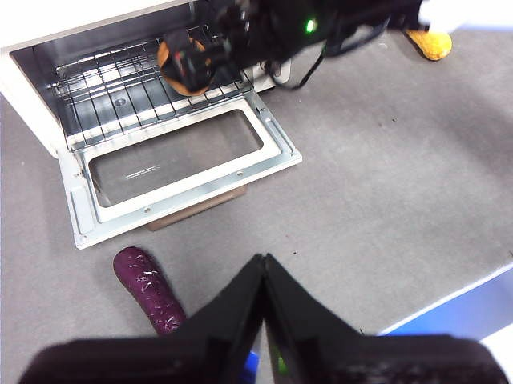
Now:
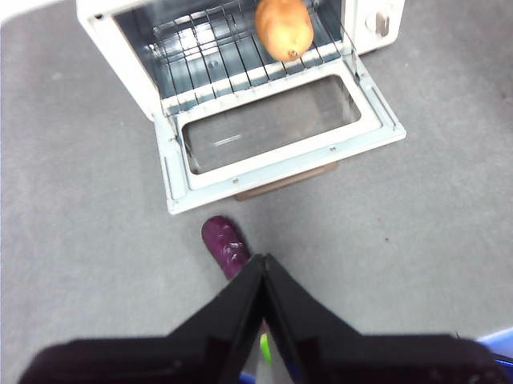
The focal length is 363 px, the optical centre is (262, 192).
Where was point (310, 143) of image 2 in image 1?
[219, 170]
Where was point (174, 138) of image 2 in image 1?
[80, 172]
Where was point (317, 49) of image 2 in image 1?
[219, 88]
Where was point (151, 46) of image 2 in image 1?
[55, 85]
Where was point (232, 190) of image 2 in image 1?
[144, 219]
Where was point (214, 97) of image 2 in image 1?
[122, 131]
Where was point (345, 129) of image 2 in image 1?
[250, 156]
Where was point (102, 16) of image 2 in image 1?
[0, 53]
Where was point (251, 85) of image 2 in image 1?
[159, 120]
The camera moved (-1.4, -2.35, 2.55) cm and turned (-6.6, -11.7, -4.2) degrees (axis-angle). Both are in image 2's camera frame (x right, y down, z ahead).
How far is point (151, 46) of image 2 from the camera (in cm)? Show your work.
In image 1: (55, 85)
Lens distortion: small
With the camera's turn undone = (55, 85) rotated by (6.6, 11.7, 4.2) degrees = (147, 38)
Disparity in y = 38 − 46 = -8 px, too small to triangulate
Depth by eye ≈ 53.3 cm
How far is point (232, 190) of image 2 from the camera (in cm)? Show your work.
In image 1: (144, 219)
Lens distortion: small
With the camera's turn undone = (144, 219) rotated by (6.6, 11.7, 4.2) degrees = (222, 171)
Disparity in y = 171 − 190 = -19 px
Pixels from centre = 171 − 192 = -21 px
Depth = (focal length × move down − pixels from centre × move ahead) / disparity = (363 × (-2.35) − (-21) × 2.55) / (-19) = (-853.05 − (-53.55)) / (-19) = -799.5 / (-19) = 42.1 cm
